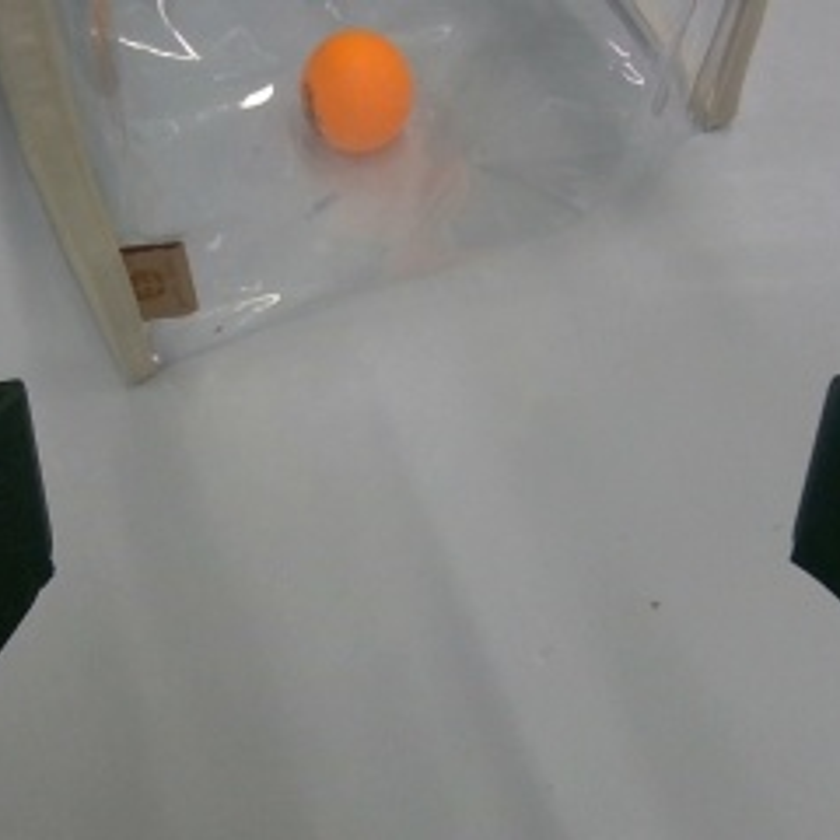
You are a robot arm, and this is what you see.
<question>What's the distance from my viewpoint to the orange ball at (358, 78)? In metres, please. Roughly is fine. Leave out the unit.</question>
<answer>0.26</answer>
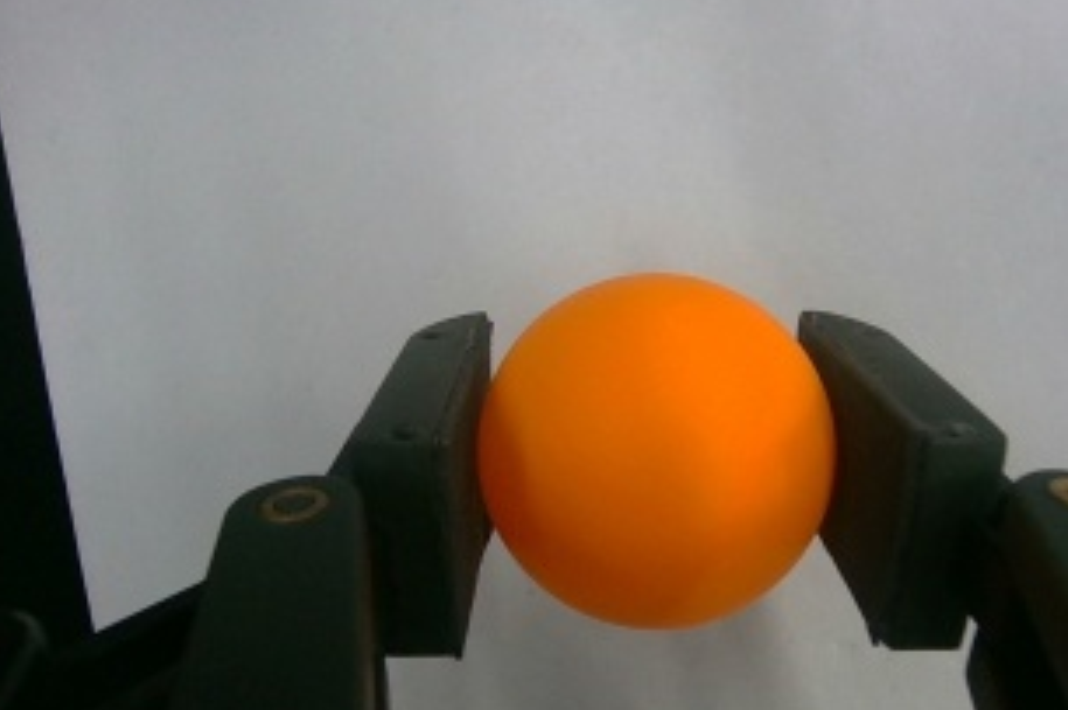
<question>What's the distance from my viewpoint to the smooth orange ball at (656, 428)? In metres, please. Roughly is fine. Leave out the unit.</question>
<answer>0.08</answer>
